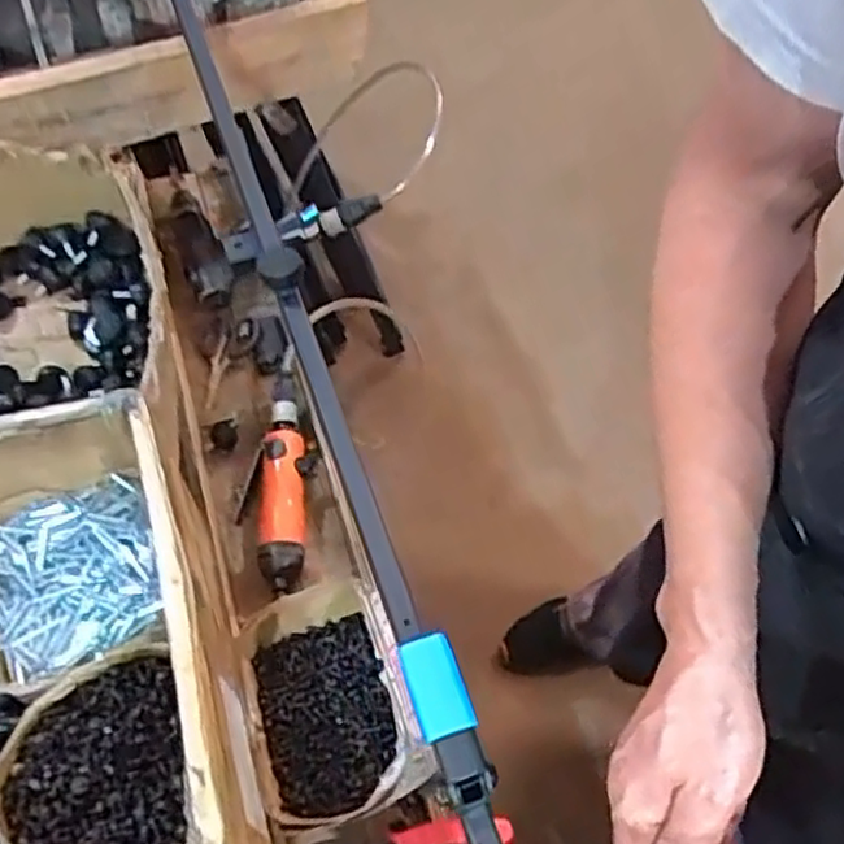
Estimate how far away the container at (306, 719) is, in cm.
67.6
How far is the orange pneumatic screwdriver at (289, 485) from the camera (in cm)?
85.1
